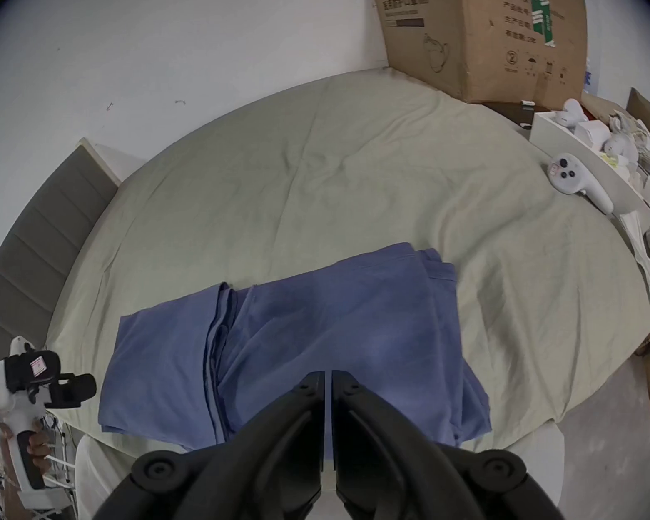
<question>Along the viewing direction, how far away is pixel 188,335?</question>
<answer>Depth: 21.5 cm.</answer>
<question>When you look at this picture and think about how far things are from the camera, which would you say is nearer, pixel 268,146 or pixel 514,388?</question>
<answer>Should be pixel 514,388.</answer>
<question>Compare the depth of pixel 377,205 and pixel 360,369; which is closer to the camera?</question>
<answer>Pixel 360,369 is closer.</answer>
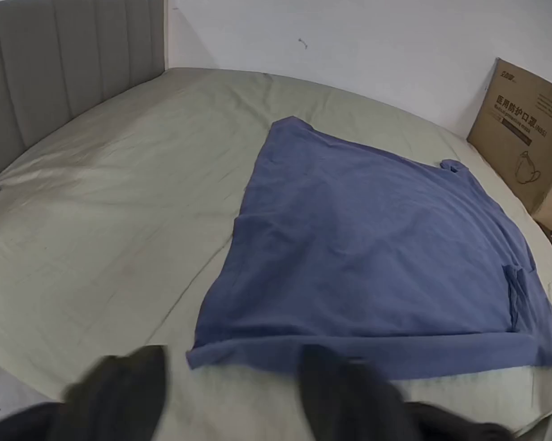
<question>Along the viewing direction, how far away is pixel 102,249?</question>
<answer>Depth: 22.4 cm.</answer>
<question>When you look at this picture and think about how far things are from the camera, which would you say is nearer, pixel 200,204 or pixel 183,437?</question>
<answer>Should be pixel 183,437.</answer>
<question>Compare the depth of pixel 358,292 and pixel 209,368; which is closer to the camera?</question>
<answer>Pixel 209,368 is closer.</answer>
